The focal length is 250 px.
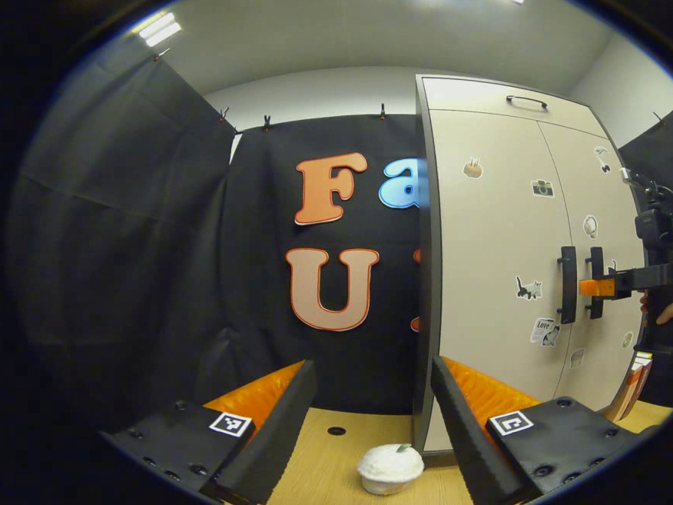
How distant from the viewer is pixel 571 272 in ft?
0.856

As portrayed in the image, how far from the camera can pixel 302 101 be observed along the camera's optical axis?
1595 millimetres

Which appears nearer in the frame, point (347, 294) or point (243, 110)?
point (347, 294)

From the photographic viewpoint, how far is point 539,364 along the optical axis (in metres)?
0.279

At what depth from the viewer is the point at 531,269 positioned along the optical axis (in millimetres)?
313

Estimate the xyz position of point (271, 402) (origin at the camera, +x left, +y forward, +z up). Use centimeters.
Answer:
(3.4, 9.4, -8.0)

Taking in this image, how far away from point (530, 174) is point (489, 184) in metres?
0.100

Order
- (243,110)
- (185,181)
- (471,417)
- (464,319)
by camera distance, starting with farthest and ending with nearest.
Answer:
(243,110)
(185,181)
(464,319)
(471,417)

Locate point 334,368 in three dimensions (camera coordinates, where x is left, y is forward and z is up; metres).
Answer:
(0.020, 0.816, -0.484)

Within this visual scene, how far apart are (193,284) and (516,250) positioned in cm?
90.0

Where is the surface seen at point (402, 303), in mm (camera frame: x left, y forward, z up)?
(-216, 781, -194)

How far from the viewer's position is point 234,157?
97.8cm

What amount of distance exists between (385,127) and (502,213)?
2.612 ft

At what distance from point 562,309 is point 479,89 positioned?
22.62 inches

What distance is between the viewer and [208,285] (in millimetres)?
798

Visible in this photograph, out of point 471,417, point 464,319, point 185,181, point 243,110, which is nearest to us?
point 471,417

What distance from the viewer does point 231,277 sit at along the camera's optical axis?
86.7cm

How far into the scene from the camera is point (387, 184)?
0.857 metres

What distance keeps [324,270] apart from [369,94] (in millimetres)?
1627

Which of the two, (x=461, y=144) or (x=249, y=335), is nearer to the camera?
(x=461, y=144)

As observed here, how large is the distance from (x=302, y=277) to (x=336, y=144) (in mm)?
627

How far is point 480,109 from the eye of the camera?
1.250 feet

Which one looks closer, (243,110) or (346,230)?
(346,230)
